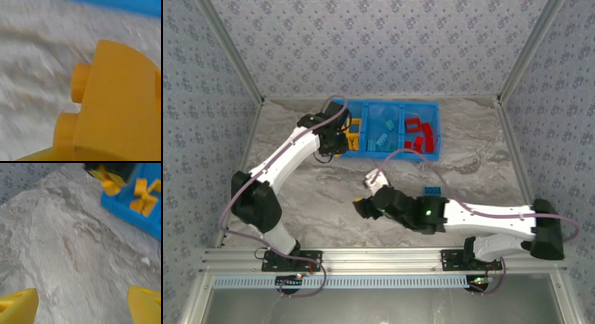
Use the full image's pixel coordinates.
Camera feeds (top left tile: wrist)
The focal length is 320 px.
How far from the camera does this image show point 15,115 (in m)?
0.26

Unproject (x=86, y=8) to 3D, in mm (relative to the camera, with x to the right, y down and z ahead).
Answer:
(4, -53, 236)

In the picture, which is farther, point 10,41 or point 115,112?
point 10,41

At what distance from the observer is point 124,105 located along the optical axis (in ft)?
0.23

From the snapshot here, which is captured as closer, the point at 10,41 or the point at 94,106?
the point at 94,106

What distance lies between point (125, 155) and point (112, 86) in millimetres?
19

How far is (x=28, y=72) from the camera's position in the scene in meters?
0.25

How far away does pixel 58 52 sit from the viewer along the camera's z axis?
243 millimetres

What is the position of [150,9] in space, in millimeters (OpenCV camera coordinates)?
(41, -41, 181)

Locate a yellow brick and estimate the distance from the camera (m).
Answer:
(121, 127), 0.064 m

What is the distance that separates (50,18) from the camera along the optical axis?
238 mm

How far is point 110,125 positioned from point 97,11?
0.18m

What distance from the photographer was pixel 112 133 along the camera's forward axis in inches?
2.45

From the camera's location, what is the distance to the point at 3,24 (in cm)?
24.1

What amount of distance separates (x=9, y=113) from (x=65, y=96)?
1.74 inches

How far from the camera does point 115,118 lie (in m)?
0.07
